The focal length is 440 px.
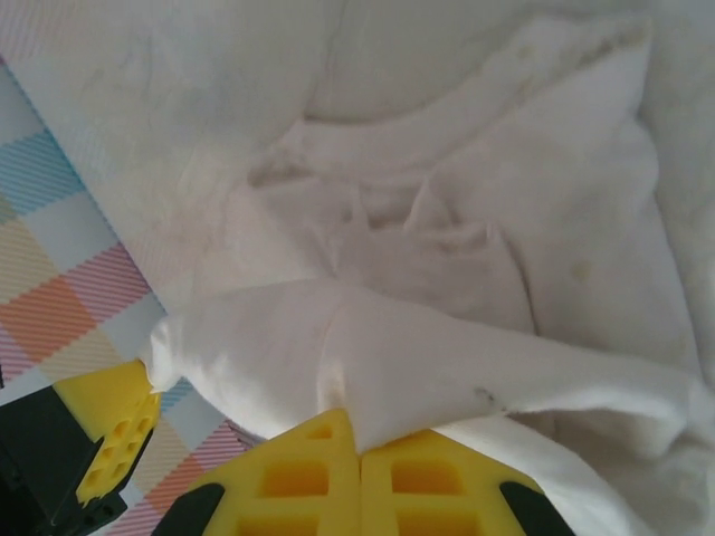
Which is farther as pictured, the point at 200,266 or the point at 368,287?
the point at 200,266

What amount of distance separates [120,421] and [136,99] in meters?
0.272

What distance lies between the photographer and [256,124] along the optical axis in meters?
0.284

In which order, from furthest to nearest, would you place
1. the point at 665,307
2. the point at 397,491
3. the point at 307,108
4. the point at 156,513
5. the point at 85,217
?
the point at 156,513, the point at 85,217, the point at 307,108, the point at 665,307, the point at 397,491

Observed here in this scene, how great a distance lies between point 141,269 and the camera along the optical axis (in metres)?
0.604

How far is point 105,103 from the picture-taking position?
0.400 metres

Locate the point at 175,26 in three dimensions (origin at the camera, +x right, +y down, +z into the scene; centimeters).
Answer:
(-11.4, -15.7, 28.0)

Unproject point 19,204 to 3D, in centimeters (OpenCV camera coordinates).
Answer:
(-43.4, -8.4, 56.7)

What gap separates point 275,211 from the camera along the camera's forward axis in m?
0.323

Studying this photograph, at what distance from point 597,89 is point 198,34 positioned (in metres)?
0.232

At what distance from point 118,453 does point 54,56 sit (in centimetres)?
39.3

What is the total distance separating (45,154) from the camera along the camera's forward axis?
0.587 metres

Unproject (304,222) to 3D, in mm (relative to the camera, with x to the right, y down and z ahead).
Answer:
(-34, -33, 309)

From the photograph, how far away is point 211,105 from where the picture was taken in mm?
303

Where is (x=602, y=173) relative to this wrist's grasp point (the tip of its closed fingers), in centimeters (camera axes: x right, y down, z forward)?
(9.6, -7.2, 7.7)

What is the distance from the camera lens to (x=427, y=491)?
7.2cm

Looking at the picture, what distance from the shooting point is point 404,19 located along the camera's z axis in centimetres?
18.6

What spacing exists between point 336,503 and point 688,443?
179 millimetres

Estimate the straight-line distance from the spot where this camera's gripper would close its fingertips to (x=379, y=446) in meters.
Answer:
0.020

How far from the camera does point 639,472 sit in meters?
0.181

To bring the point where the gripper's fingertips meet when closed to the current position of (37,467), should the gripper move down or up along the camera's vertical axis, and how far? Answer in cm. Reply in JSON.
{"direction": "down", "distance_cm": 5.1}

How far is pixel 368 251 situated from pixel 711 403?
0.184 metres

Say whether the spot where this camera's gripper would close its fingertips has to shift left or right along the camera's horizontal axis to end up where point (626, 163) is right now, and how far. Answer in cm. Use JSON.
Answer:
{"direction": "right", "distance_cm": 10.1}

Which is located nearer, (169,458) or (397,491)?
(397,491)

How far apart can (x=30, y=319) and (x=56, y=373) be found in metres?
0.080

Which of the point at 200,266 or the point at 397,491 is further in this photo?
the point at 200,266

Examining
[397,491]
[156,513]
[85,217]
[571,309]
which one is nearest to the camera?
[397,491]
